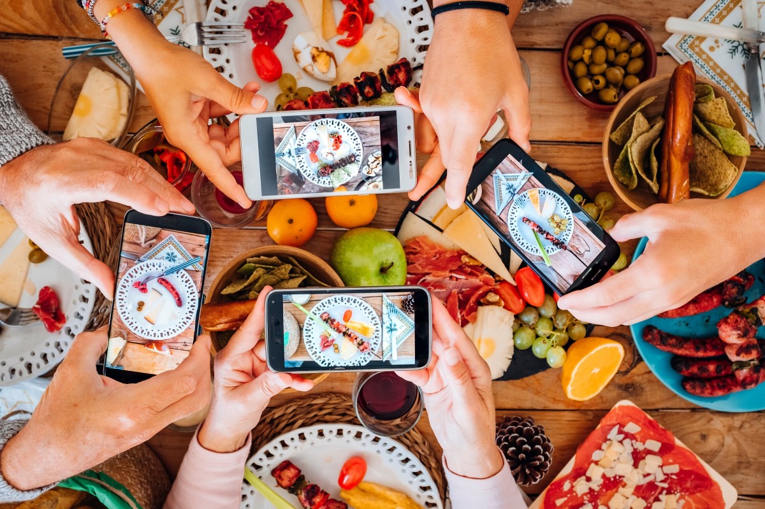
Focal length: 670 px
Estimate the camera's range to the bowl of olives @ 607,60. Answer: about 28.2 in
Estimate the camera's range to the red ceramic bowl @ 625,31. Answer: about 28.1 in
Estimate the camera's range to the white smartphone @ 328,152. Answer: about 26.1 in
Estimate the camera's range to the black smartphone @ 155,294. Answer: about 25.9 in
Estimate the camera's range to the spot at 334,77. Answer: about 27.9 in
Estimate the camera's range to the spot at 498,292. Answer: about 29.1 in
